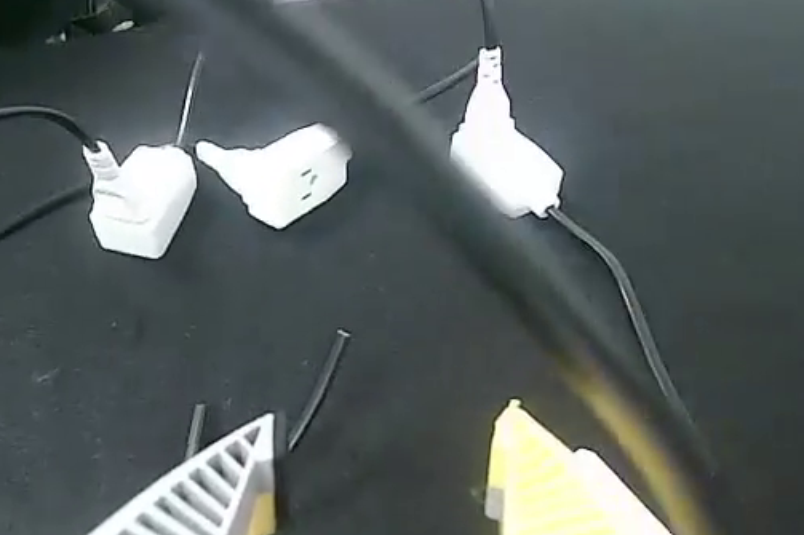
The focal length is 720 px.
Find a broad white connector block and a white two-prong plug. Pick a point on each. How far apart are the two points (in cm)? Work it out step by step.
Broad white connector block: at (282, 179), depth ~ 31.1 cm
White two-prong plug: at (505, 163), depth ~ 32.8 cm
Difference across the image ~ 10.1 cm
Depth difference = 32.8 - 31.1 = 1.7 cm
Total distance = sqrt(difference across the image**2 + depth difference**2) = sqrt(10.1**2 + 1.7**2) = 10.2 cm
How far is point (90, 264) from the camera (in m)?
0.31
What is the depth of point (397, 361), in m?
0.28
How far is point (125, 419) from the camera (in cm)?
26.3
